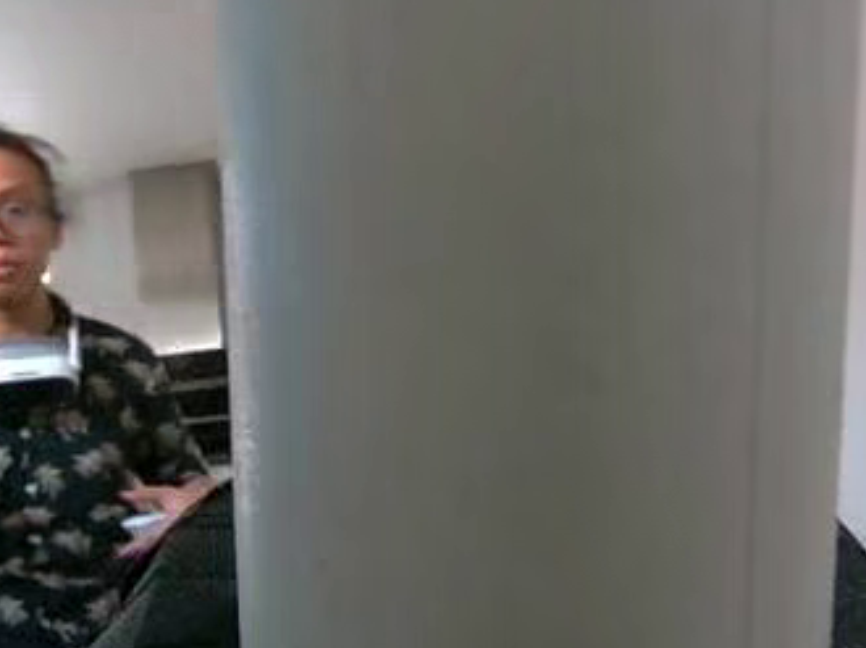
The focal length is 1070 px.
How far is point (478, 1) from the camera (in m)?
0.053
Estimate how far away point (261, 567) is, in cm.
6.1
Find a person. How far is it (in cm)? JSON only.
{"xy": [3, 526], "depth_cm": 132.0}
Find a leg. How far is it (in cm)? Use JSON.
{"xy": [547, 392], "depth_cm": 5.4}
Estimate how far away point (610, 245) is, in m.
0.053
